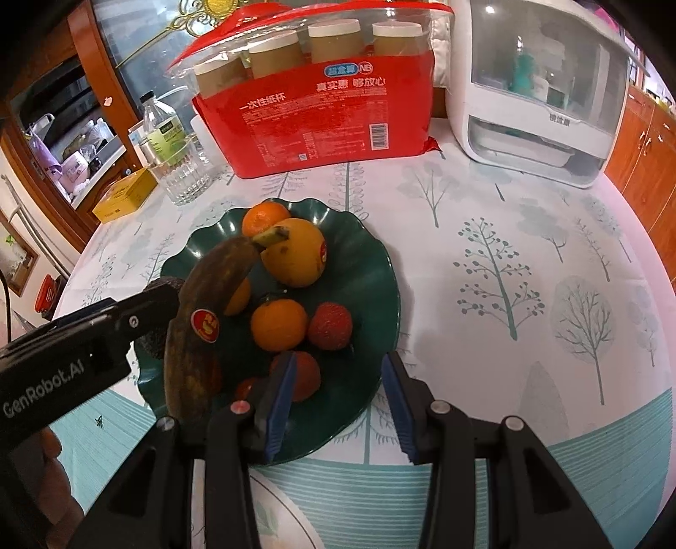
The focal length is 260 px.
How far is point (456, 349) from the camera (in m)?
0.173
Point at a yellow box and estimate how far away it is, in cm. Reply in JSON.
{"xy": [125, 201], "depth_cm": 36.3}
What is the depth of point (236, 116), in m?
0.235
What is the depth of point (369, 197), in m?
0.272
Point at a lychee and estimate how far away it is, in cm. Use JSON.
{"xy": [330, 326], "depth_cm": 16.6}
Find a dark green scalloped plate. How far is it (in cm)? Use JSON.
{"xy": [363, 270], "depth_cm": 20.0}
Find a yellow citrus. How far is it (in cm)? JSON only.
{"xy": [292, 254], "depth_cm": 18.2}
